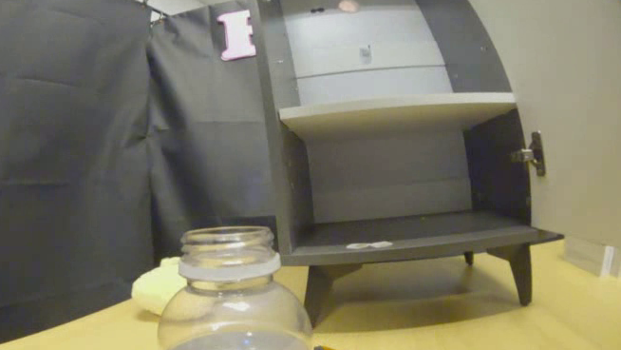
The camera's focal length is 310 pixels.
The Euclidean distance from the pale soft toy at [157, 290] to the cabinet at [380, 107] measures 19.4 inches.
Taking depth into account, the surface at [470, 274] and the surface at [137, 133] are 51.3 inches apart.
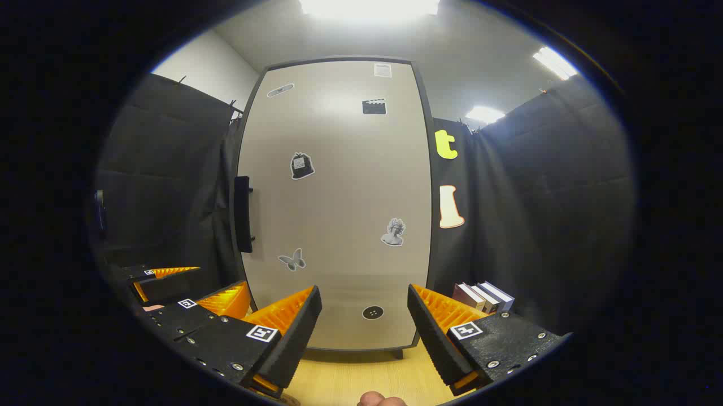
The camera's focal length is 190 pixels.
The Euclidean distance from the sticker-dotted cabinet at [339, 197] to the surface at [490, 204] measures 35.9 inches.
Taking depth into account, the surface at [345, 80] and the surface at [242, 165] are 11.3 inches apart.
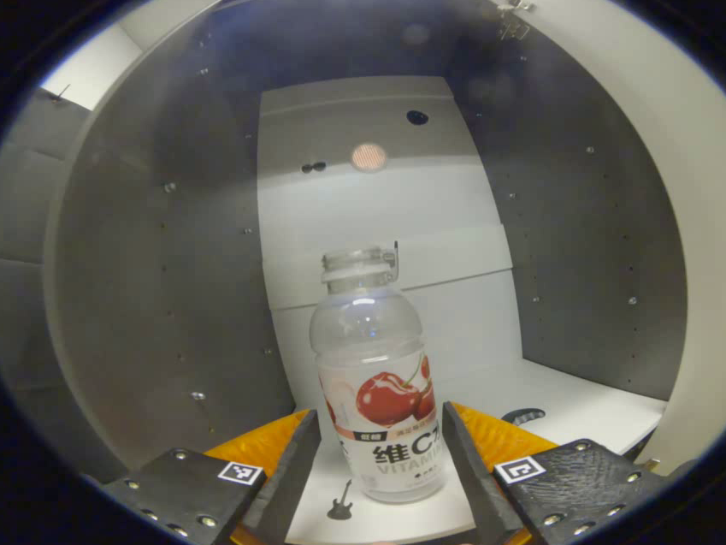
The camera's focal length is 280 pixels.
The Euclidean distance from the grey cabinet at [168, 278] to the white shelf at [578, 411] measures 15.6 inches.
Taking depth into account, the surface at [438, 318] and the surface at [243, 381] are 11.1 inches apart.
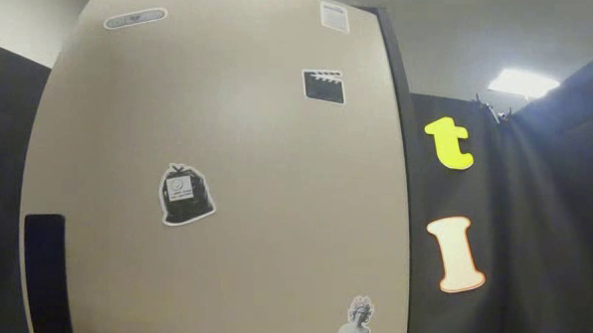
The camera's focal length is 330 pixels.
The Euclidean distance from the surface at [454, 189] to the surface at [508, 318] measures 22.0 inches.
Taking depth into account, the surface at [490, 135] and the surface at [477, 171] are 9.2 inches apart.
